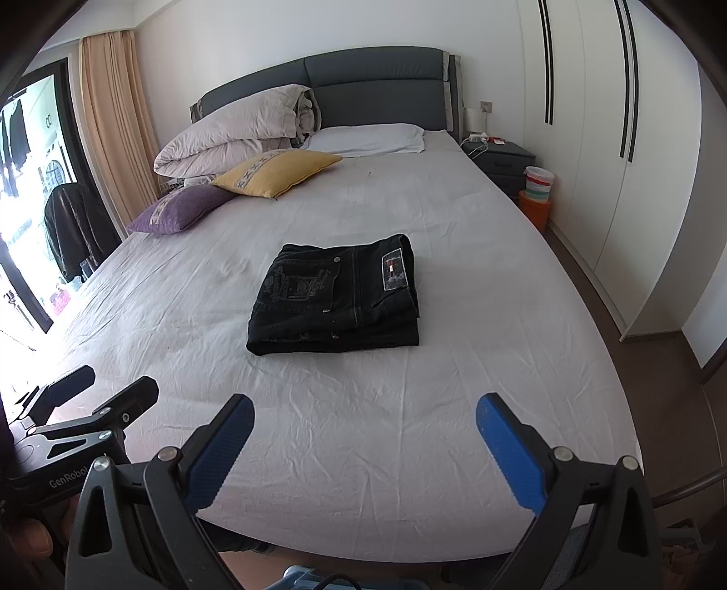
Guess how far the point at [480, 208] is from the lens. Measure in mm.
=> ~668 mm
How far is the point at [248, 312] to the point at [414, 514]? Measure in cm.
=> ~38.0 cm
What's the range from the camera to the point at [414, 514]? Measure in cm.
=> ~20.2 cm
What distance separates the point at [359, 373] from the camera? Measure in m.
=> ~0.321 m
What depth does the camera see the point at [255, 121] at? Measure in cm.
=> ~131.4 cm
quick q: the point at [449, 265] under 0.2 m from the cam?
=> no
